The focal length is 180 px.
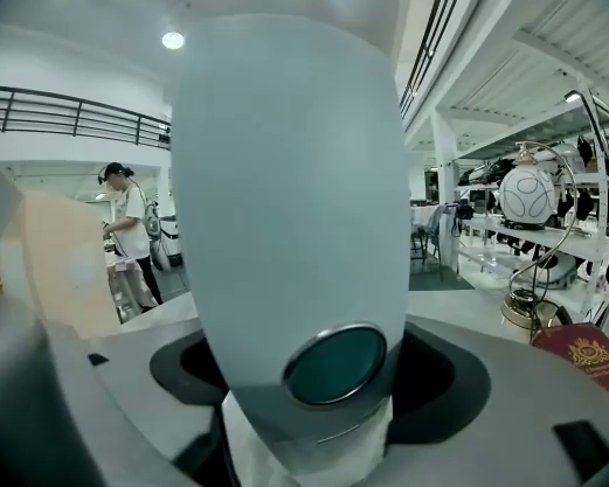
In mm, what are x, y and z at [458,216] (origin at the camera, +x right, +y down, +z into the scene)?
(1983, -307, 1788)

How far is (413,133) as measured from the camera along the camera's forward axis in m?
2.819

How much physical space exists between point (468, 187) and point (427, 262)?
4.504ft

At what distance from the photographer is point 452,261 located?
2.058 meters

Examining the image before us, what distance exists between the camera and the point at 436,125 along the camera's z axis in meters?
1.820

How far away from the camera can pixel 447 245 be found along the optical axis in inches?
80.58

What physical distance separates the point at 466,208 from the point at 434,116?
57.14 inches

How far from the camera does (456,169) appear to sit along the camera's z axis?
1.793 meters

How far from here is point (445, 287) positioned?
1705 mm

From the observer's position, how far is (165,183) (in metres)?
3.645

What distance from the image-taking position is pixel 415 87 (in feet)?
8.052

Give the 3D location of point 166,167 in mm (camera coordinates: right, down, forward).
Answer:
(-3556, -1854, 3612)

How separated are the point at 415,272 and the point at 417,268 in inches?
7.74

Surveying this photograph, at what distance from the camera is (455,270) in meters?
2.068

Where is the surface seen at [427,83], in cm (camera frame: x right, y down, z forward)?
(169.1, -218.4, 152.5)
